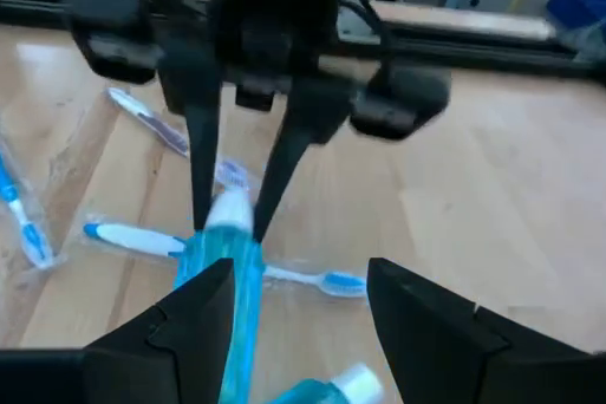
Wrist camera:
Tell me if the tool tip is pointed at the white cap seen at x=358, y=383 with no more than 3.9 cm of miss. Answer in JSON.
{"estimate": false}
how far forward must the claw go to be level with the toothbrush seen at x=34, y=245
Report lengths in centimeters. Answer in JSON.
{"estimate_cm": 10.0}
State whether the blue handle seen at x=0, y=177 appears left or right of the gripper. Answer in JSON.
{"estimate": "left"}
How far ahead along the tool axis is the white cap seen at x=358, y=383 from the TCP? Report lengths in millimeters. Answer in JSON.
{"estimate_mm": 44}
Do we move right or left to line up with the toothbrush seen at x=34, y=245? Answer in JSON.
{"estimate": "left"}
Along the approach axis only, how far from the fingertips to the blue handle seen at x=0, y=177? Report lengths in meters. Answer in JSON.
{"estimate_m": 0.154}
